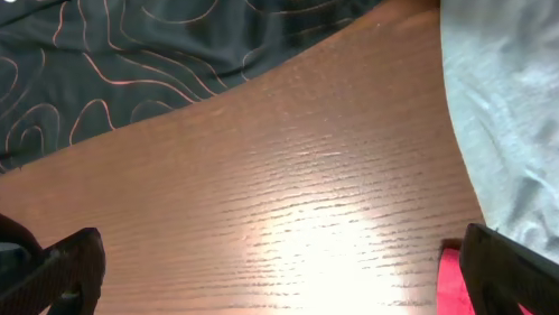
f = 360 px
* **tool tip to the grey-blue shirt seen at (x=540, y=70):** 17.1 cm
